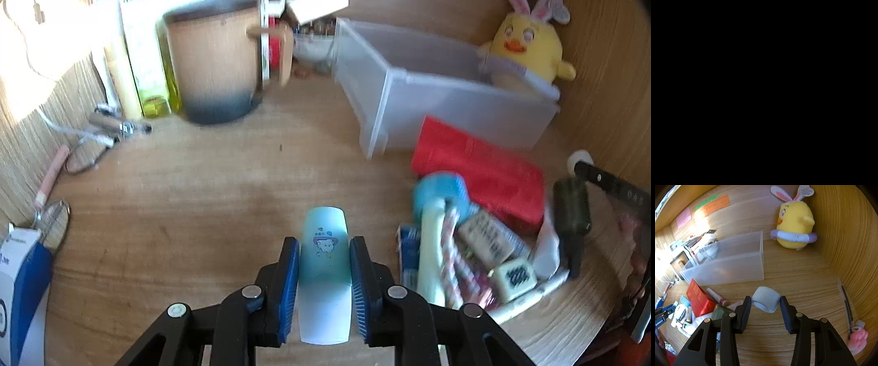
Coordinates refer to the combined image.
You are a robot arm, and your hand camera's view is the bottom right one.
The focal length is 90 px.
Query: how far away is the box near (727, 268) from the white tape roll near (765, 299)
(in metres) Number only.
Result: 0.113
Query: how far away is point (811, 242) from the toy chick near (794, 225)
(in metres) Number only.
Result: 0.066
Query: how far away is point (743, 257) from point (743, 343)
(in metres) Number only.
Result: 0.152
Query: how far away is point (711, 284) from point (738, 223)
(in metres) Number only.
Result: 0.287
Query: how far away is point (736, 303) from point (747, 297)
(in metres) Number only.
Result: 0.070
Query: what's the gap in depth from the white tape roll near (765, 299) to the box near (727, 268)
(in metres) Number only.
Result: 0.064
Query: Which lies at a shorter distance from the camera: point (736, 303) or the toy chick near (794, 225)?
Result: point (736, 303)
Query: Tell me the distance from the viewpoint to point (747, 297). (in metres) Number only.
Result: 0.106
